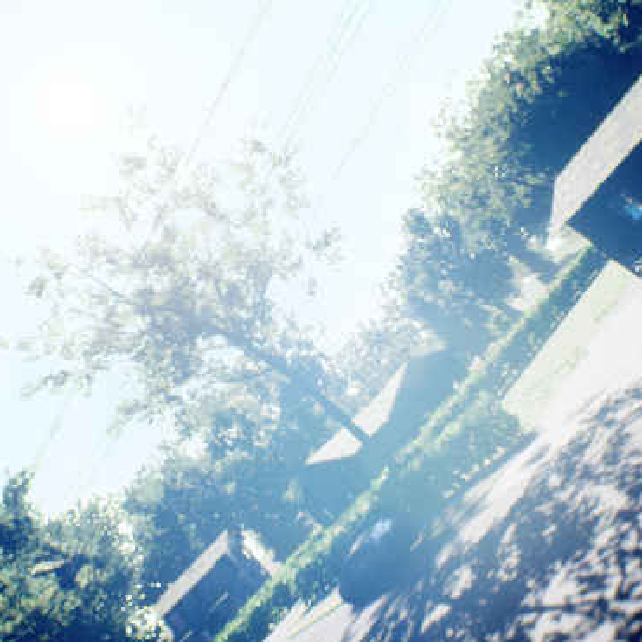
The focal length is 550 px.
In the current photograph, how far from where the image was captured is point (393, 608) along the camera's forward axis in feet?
56.0

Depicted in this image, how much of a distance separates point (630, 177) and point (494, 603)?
22.6 meters

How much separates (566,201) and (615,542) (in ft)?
79.1

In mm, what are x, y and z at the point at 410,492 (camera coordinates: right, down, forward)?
(3982, 7520, 25111)

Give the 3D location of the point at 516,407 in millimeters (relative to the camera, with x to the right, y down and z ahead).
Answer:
(9793, 4249, 28200)

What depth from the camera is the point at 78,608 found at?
14199 millimetres

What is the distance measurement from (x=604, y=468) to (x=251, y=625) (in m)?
39.4

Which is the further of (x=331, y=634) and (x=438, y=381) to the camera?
(x=438, y=381)

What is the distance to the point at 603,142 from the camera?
28.6m

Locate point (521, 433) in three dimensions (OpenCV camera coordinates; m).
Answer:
(7.49, 4.13, 21.07)

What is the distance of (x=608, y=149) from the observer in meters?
27.2

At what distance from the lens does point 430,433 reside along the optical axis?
34.7 metres

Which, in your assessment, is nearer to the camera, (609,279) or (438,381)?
(609,279)

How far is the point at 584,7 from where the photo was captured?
56909 millimetres

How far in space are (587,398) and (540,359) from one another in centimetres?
1934

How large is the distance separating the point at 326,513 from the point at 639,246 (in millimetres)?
40013

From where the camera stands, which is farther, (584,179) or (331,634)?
(584,179)

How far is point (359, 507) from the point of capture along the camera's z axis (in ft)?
92.2

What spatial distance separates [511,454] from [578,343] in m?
10.5

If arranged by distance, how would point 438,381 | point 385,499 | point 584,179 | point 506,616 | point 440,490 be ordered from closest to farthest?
point 506,616
point 440,490
point 385,499
point 584,179
point 438,381

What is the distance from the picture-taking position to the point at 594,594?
26.7ft

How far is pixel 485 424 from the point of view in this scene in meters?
21.1

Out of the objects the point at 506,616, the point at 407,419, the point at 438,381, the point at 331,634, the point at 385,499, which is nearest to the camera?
the point at 506,616
